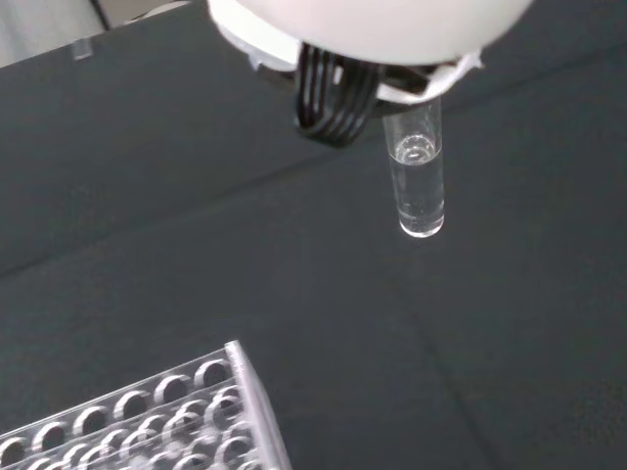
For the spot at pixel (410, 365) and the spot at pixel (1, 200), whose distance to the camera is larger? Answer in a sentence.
Between the spot at pixel (1, 200) and the spot at pixel (410, 365), the one that lies farther from the camera is the spot at pixel (1, 200).
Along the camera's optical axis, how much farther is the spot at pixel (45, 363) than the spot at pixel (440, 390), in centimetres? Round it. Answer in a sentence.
Behind the spot at pixel (440, 390), at a greater camera distance, sits the spot at pixel (45, 363), by 6 centimeters.
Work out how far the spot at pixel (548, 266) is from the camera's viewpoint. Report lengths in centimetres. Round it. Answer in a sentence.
Relative to the camera, the spot at pixel (548, 266) sits at a depth of 45 centimeters.
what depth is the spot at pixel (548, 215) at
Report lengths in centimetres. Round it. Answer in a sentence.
The distance from the camera to the spot at pixel (548, 215) is 48 centimeters.
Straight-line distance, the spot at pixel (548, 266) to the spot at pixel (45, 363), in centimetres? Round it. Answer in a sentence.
The actual distance between the spot at pixel (548, 266) and the spot at pixel (45, 363) is close to 37 centimeters.
